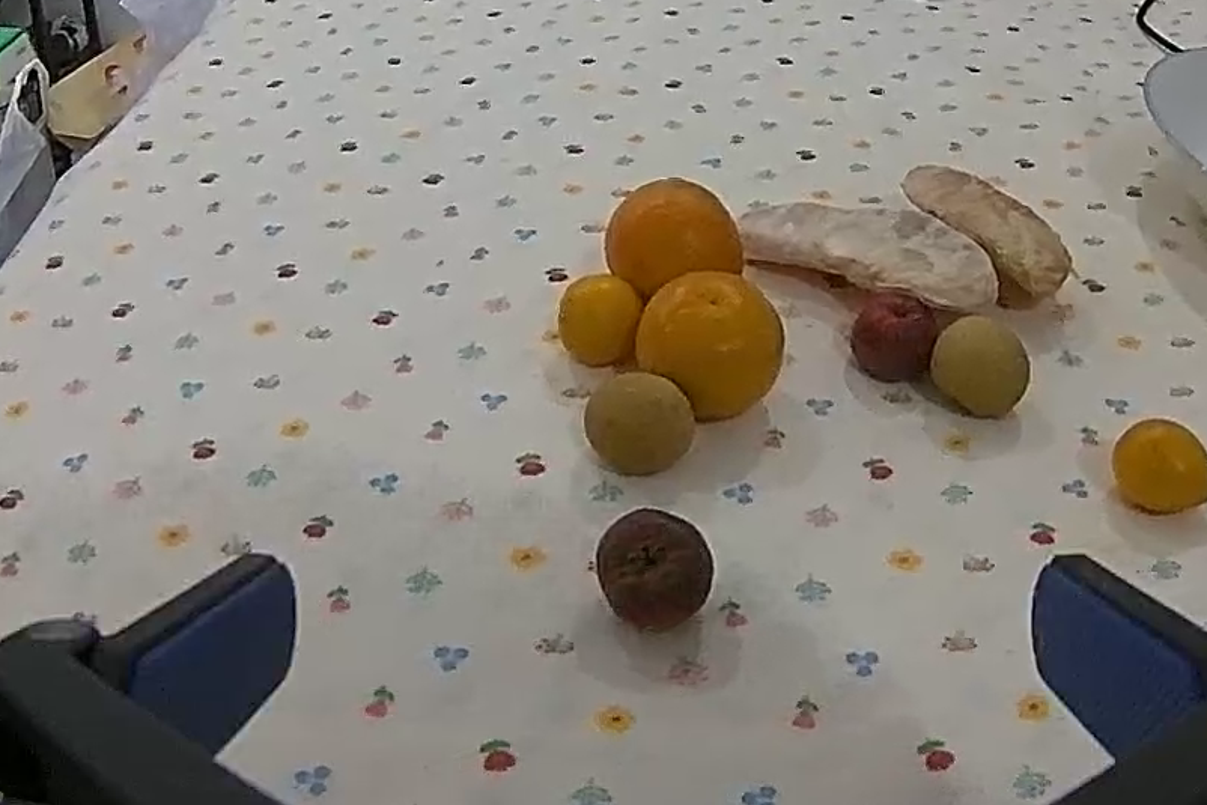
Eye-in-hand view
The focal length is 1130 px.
Operator: Scanning the image right to left, which of the dark brown fruit at (652,554) or the small yellow fruit at (1162,473) would the arm reach last?
a. the dark brown fruit b. the small yellow fruit
Robot: a. the dark brown fruit
Operator: Turn the photo upside down with a half-turn. Is the small yellow fruit at (1162,473) then to the right or left of the dark brown fruit at (652,554)?
a. right b. left
Robot: b. left
